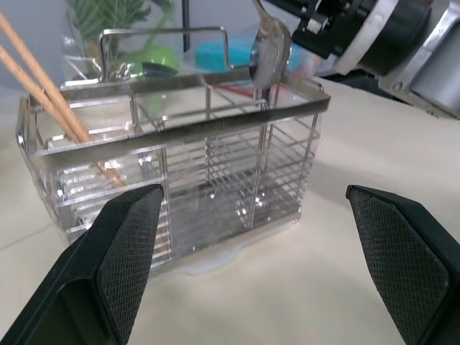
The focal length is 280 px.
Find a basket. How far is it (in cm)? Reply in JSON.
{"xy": [256, 146], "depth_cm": 22.4}
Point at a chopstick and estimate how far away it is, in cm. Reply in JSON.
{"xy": [52, 100], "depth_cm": 18.3}
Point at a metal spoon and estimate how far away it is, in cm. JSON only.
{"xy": [264, 55], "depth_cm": 21.2}
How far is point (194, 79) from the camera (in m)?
0.228
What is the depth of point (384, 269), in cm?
7.8
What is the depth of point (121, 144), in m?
0.147
